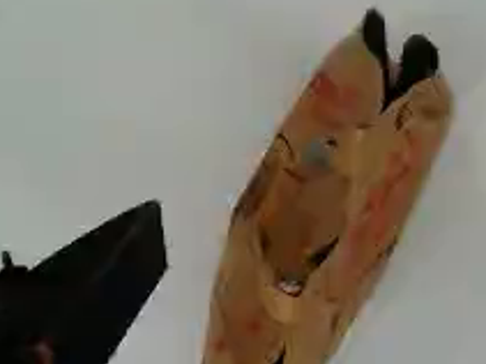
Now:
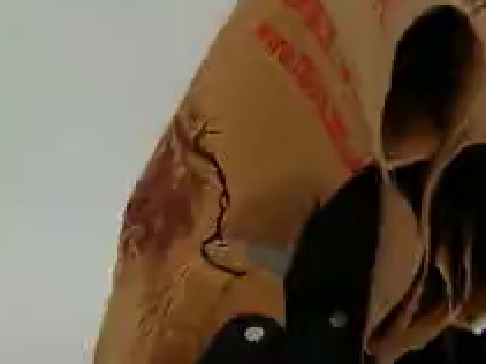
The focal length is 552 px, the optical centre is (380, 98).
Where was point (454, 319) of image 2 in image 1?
on the gripper
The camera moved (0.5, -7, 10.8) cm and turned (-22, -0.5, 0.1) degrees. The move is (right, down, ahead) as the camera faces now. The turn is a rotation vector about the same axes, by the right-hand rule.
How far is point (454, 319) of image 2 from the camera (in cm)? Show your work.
Same point in image 1: it moves with the camera, so can't triangulate
Depth by eye: about 13.9 cm
